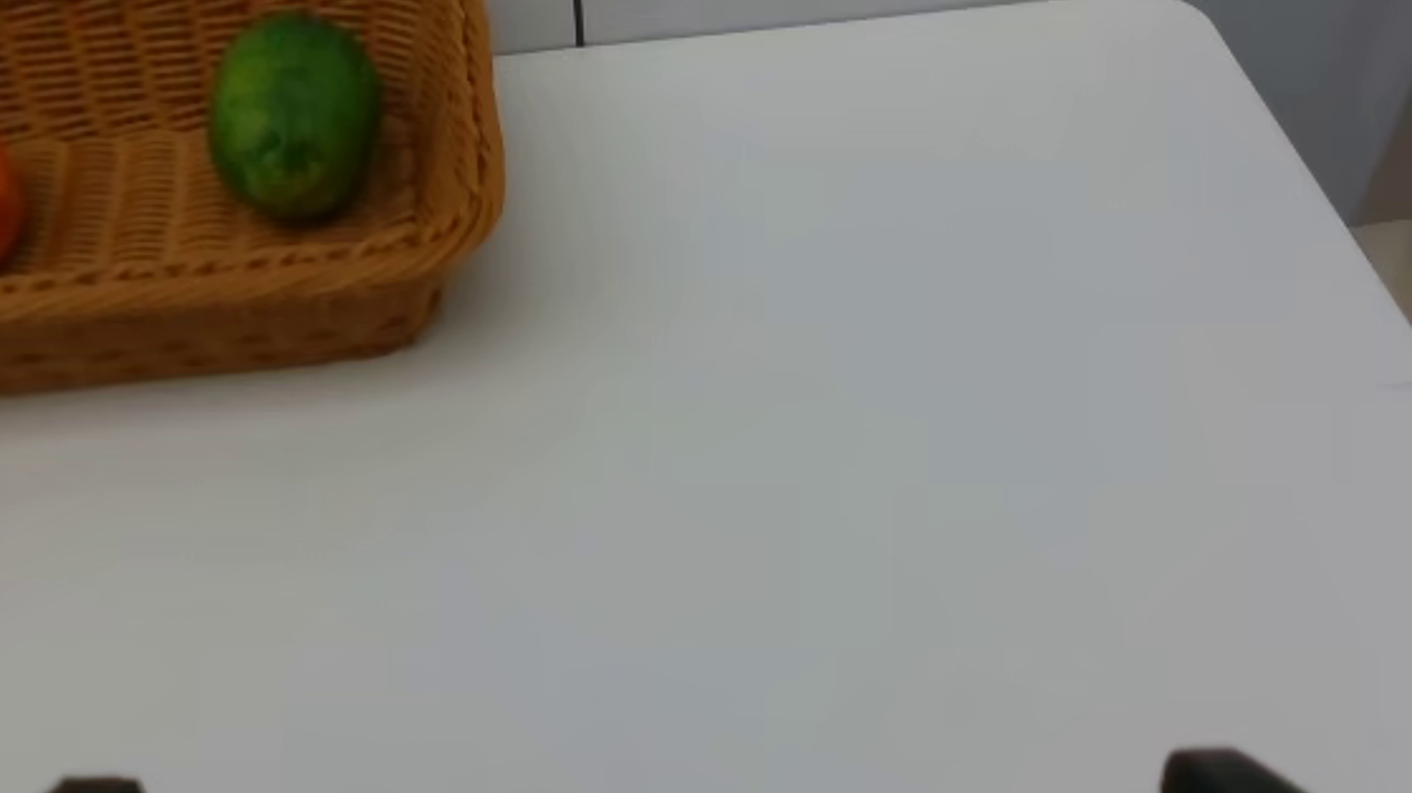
Quick check: width of the green lime-like fruit at (294, 114) (centimetres)?
Answer: 5.6 centimetres.
What's the camera depth reading for the light tan basket at (127, 332) (centimetres)?
Answer: 47.3 centimetres.
What's the distance between the green lime-like fruit at (294, 114) and the light tan basket at (127, 332) (centimetres)?
Answer: 8.7 centimetres.
